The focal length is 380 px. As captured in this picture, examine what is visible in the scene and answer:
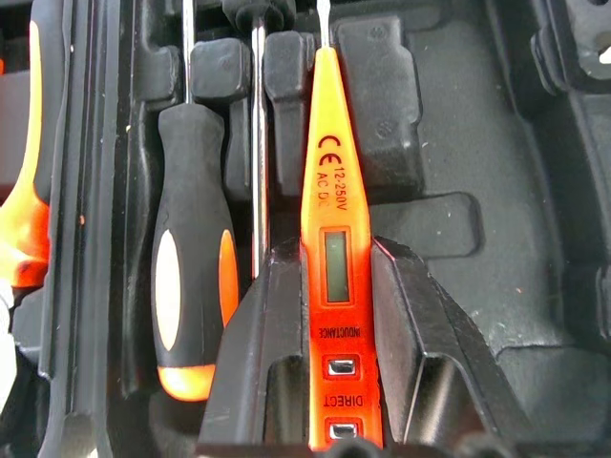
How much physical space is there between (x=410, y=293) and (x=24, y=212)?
0.116m

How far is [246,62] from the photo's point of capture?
0.369 ft

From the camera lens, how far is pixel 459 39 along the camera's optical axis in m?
0.123

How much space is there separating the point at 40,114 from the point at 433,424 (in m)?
0.140

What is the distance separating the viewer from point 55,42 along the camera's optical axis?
122 mm

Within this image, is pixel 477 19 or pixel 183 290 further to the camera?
pixel 477 19

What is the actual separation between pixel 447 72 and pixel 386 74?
3.4 cm

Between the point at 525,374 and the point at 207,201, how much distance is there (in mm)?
102

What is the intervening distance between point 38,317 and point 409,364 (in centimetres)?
10.6

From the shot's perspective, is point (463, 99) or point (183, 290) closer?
point (183, 290)

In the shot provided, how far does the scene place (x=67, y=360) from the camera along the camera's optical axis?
0.333 feet

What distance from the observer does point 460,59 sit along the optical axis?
123 millimetres

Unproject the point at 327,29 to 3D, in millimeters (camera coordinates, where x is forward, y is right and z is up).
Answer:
(114, 7, 61)

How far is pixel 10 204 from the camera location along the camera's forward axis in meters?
0.115

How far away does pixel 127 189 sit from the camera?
0.110 metres

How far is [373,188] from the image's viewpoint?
105mm

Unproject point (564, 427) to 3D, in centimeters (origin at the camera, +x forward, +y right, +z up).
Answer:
(10.1, 7.0, -5.4)

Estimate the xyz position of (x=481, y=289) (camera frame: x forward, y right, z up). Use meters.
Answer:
(0.110, 0.052, -0.018)

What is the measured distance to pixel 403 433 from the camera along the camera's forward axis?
0.068m

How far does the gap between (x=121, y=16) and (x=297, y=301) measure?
0.109 m
